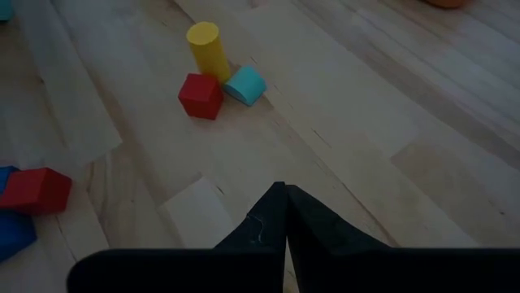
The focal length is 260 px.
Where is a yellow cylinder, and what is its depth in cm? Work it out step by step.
Location: (203, 37)
Opposite edges: (195, 58), (223, 48)
Apparent span = √((223 - 195)² + (58 - 48)²) = 30 px
True span ≈ 2.7 cm
Distance from the camera = focal length · true span / apparent span = 260 · 2.7 / 30 = 23.4 cm
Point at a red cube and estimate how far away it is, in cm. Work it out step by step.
Location: (201, 96)
Opposite edges: (179, 93), (223, 99)
Apparent span = √((223 - 179)² + (99 - 93)²) = 44 px
True span ≈ 4.3 cm
Distance from the camera = focal length · true span / apparent span = 260 · 4.3 / 44 = 25.4 cm
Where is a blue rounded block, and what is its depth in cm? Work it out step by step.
Location: (244, 86)
Opposite edges: (234, 75), (258, 98)
Apparent span = √((258 - 234)² + (98 - 75)²) = 33 px
True span ≈ 3.3 cm
Distance from the camera = focal length · true span / apparent span = 260 · 3.3 / 33 = 26.0 cm
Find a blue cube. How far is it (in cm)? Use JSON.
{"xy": [17, 226], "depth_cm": 21.3}
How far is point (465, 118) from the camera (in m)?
0.245
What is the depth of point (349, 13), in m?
0.320
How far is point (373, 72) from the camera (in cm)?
27.6
